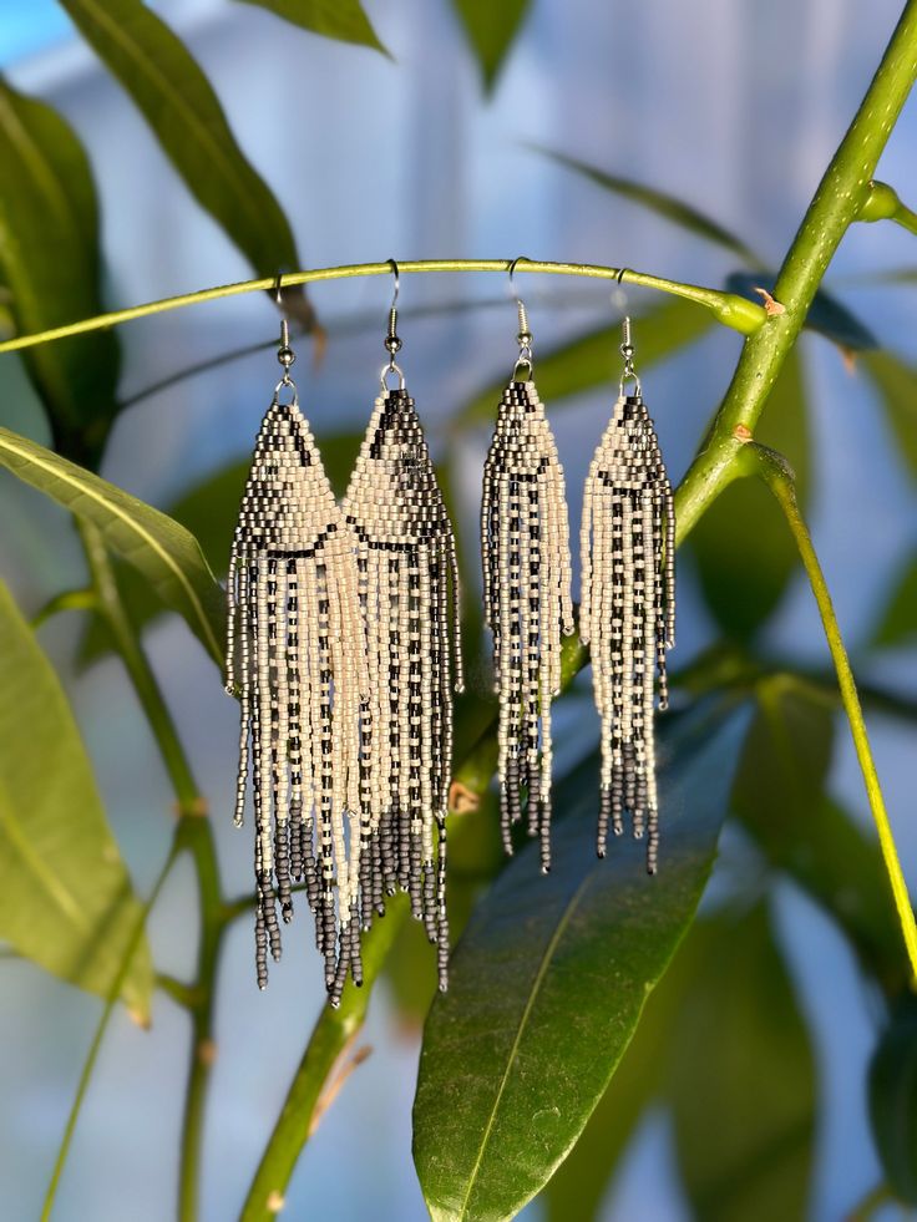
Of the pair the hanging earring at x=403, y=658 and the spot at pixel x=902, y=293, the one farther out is the spot at pixel x=902, y=293.
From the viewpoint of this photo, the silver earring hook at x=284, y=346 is 0.34 m away.
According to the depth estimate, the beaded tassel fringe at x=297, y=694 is 0.34 m from the camera.
